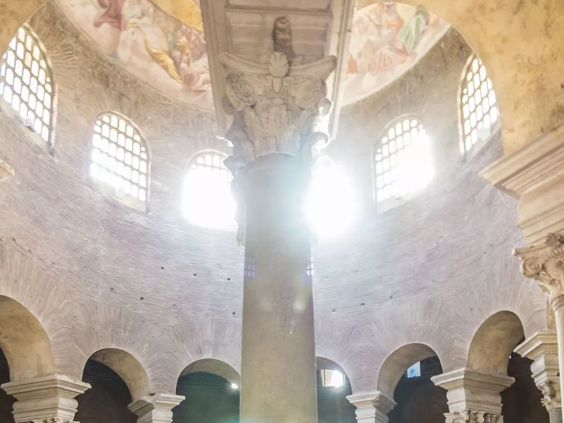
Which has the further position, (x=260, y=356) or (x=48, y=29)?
(x=48, y=29)

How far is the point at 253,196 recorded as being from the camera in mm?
5700

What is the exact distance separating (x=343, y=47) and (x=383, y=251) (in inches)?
522

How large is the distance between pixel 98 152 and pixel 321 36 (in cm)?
1334

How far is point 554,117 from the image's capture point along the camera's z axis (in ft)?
26.8

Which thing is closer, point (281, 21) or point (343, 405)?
point (281, 21)

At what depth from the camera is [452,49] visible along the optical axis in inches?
740

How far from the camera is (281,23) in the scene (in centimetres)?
595

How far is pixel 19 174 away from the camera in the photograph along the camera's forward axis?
15511mm

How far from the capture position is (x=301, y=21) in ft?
19.7

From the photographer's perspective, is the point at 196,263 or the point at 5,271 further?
the point at 196,263

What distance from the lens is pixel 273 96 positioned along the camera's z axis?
19.0 feet

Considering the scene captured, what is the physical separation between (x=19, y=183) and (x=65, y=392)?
164 inches

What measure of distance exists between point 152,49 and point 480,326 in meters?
10.3

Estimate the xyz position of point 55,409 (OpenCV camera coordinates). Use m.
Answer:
(-4.40, 3.85, 15.65)

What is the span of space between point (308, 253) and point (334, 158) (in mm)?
15868

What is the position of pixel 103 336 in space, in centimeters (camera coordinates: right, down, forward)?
(-379, 266, 1720)

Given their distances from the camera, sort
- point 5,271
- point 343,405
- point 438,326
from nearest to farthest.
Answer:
point 5,271, point 438,326, point 343,405

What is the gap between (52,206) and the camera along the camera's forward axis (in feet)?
54.1

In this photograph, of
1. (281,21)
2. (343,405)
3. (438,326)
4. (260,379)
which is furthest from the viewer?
(343,405)

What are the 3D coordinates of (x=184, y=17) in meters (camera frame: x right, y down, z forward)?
(-2.49, -4.94, 20.81)

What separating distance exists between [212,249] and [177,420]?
574cm

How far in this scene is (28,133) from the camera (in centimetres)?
1615
